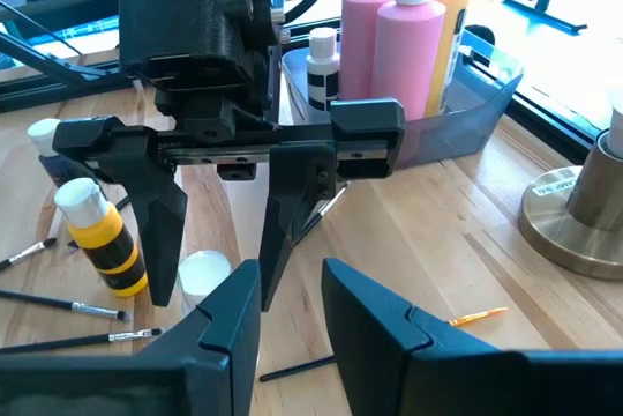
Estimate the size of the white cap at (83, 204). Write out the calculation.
Real size ≈ 3.2 cm
Edge pixels: (68, 182), (96, 222)
Apparent size = √((96 − 68)² + (222 − 182)²) = 49 px
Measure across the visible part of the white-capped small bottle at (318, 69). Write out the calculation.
Real size ≈ 2.8 cm
Edge pixels: (307, 69), (338, 69)
Apparent size = 338 − 307 = 31 px
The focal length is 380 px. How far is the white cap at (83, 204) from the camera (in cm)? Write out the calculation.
Depth = focal length × real size / apparent size = 380 × 3.2 / 49 = 24.8 cm
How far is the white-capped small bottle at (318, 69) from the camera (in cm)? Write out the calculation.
Depth = focal length × real size / apparent size = 380 × 2.8 / 31 = 34.3 cm
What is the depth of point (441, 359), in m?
0.051
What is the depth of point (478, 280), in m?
0.270
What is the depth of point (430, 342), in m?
0.061
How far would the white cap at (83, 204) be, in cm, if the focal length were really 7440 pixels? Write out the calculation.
Depth = focal length × real size / apparent size = 7440 × 3.2 / 49 = 485.9 cm
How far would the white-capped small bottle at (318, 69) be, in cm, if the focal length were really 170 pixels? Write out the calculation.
Depth = focal length × real size / apparent size = 170 × 2.8 / 31 = 15.4 cm
